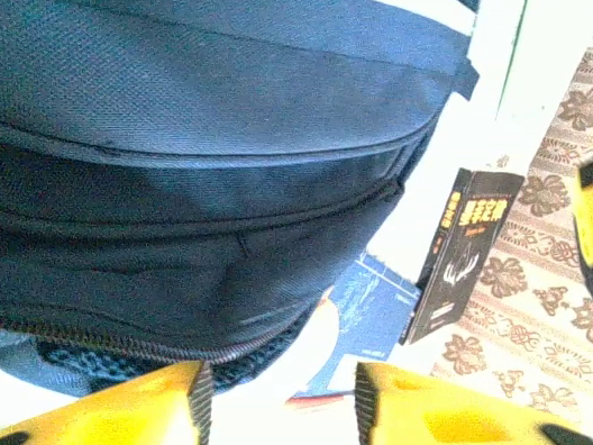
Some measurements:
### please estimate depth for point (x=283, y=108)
~0.136 meters

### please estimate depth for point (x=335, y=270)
~0.175 meters

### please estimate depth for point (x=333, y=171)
~0.180 meters

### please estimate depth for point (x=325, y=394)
~0.389 meters

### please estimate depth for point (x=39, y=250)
~0.111 meters

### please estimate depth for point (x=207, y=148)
~0.123 meters

